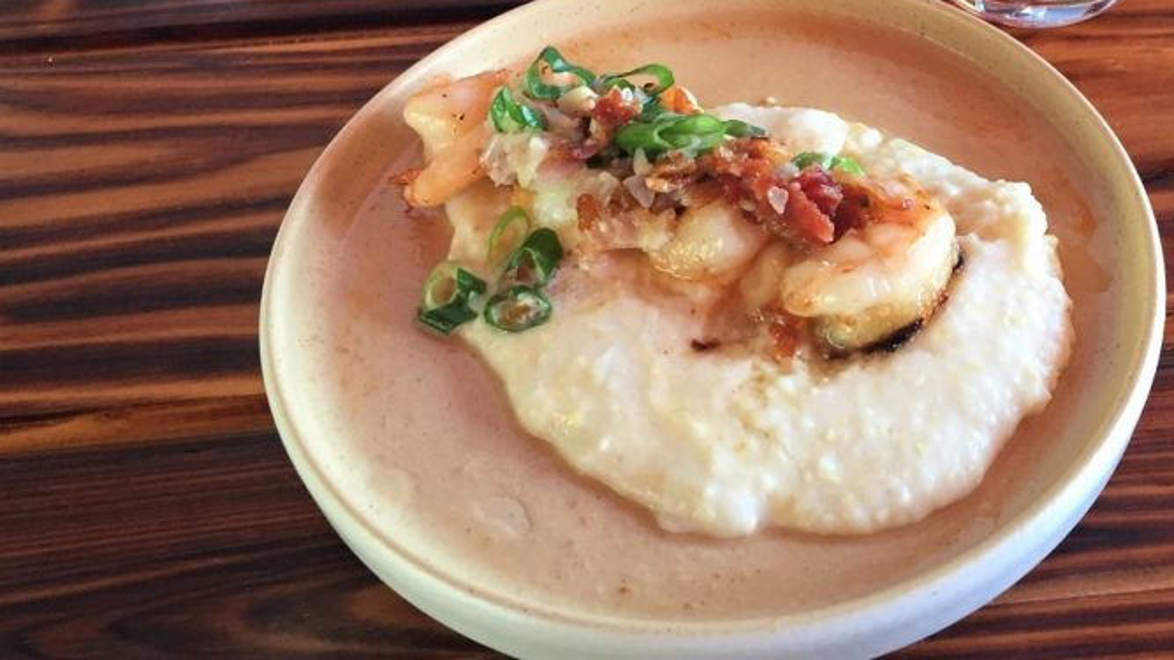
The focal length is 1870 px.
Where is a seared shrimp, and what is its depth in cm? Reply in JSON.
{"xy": [875, 278], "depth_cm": 40.9}
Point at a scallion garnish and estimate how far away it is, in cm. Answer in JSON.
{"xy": [680, 132], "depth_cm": 43.3}
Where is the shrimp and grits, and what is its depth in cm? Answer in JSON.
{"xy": [733, 296], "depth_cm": 43.3}
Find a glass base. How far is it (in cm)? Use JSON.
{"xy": [1025, 7], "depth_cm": 53.6}
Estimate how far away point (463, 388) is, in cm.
42.0
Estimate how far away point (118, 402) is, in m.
0.449
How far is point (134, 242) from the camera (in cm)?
48.6
